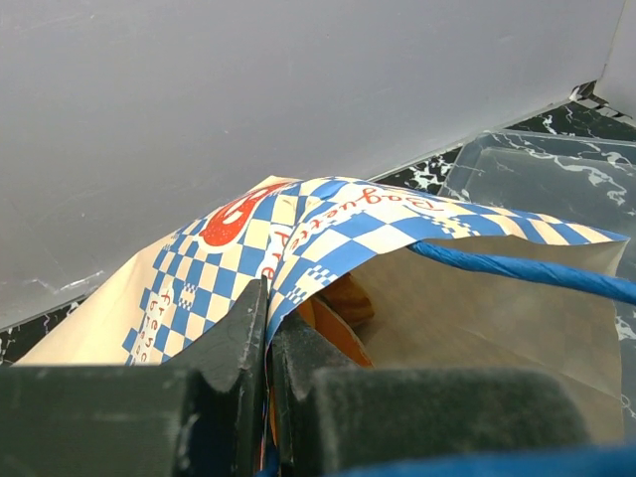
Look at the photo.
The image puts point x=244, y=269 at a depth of 15.0 cm.
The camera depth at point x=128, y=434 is 3.0 cm.
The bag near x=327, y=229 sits 12.9 cm from the camera.
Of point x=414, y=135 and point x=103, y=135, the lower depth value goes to point x=103, y=135.
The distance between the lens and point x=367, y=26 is 48.6 cm.
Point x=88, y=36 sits 38.4 cm from the camera.
